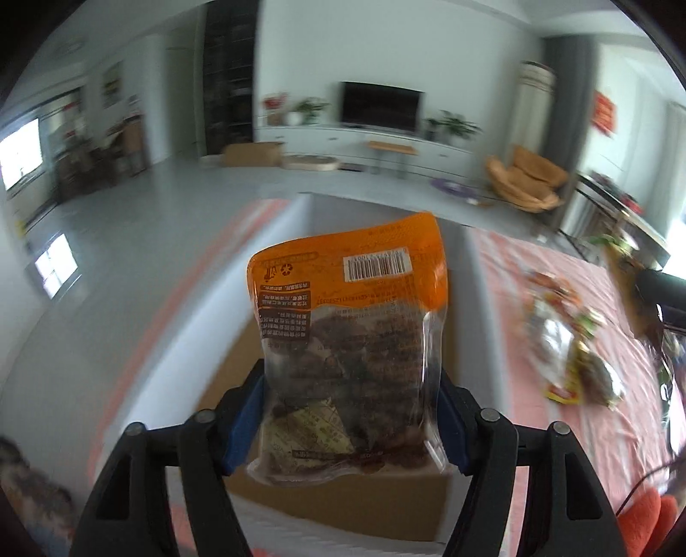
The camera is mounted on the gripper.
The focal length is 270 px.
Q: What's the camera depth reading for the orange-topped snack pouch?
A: 4 in.
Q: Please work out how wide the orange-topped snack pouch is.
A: 3 in.
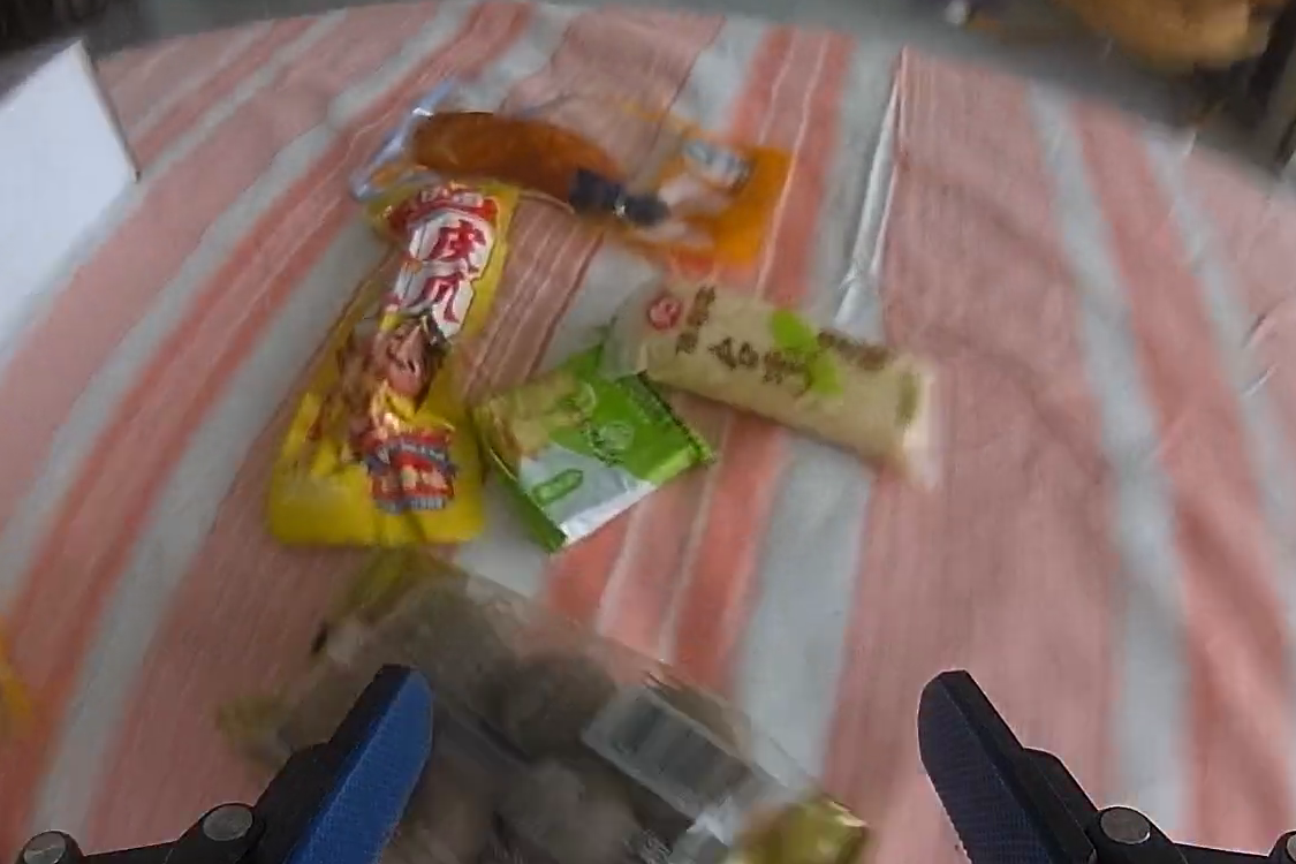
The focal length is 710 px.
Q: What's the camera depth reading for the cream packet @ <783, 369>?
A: 8 in.
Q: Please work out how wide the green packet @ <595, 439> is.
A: 2 in.
